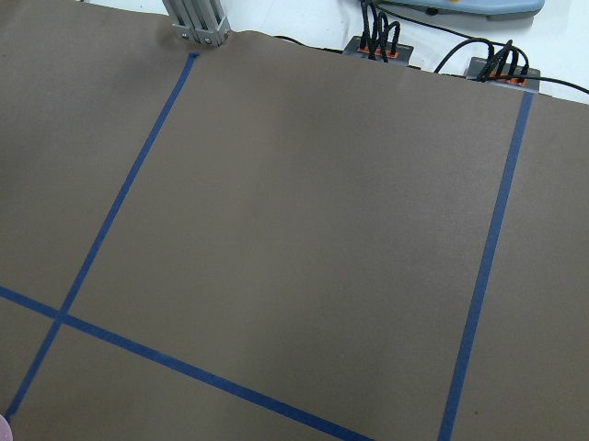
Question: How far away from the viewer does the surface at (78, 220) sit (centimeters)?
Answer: Roughly 48.8 centimeters

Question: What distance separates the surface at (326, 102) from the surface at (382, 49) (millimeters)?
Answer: Roughly 146 millimeters

